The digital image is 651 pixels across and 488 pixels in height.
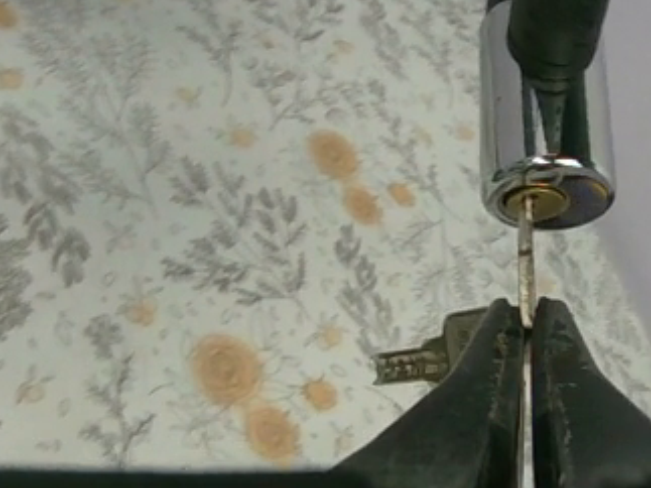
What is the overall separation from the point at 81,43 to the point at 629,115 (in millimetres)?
418

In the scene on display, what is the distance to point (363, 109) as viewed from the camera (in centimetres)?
64.2

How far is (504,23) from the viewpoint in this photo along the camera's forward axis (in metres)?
0.156

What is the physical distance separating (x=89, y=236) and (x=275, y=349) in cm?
11.2

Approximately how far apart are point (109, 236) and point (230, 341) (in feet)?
0.270

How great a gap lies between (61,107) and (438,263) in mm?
250

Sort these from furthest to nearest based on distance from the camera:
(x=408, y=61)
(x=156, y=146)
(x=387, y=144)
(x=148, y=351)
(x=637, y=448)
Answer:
(x=408, y=61) → (x=387, y=144) → (x=156, y=146) → (x=148, y=351) → (x=637, y=448)

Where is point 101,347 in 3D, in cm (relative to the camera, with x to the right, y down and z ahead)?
(-10.3, 4.9, 45.7)

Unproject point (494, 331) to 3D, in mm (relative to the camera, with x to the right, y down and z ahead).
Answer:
(24, 13, 124)

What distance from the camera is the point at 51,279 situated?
1.520 feet

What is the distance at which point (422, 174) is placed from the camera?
2.100 ft

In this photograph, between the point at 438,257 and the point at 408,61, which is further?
the point at 408,61

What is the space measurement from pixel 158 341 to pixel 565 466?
1.349 ft

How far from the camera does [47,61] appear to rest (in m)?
0.527

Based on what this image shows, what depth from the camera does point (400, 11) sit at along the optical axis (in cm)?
72.9

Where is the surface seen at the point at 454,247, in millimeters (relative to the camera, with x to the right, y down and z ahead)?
(93, 2, 621)

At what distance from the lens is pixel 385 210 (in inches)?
23.74

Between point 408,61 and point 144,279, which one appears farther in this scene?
point 408,61

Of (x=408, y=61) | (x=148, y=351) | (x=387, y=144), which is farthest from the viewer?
(x=408, y=61)

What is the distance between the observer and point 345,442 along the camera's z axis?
0.496 meters

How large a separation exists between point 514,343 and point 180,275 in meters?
0.394

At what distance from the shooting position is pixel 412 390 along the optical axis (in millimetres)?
537

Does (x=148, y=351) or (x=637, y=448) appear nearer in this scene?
(x=637, y=448)
